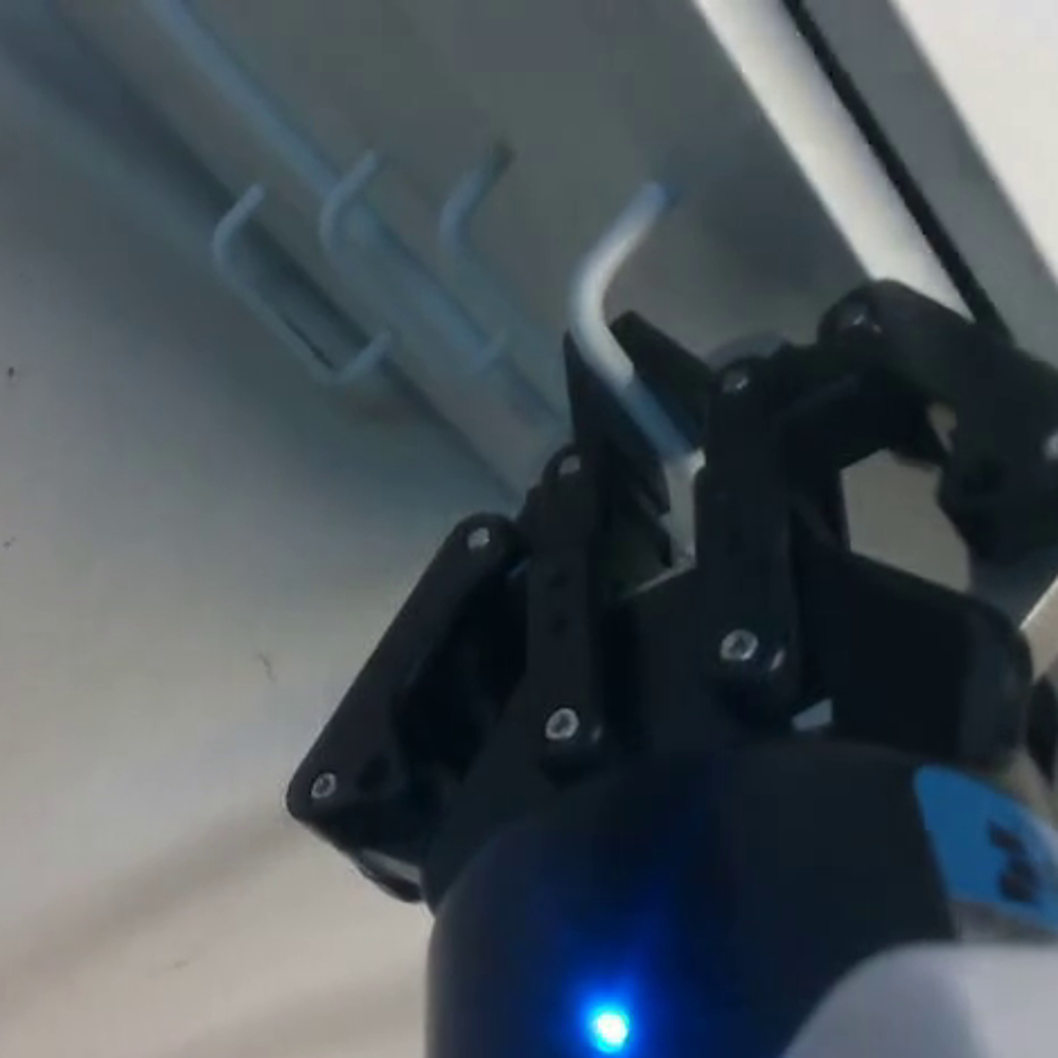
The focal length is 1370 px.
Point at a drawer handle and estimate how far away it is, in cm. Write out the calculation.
Pixel: (280, 294)
Edge pixels: (225, 215), (366, 376)
Apparent size = √((366 - 225)² + (376 - 215)²) = 214 px
Actual size ≈ 7.4 cm
Distance from the camera = focal length · actual size / apparent size = 1370 · 7.4 / 214 = 47.4 cm
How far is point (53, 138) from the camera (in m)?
0.455
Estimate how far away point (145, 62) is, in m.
0.429
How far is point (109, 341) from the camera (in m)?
0.477
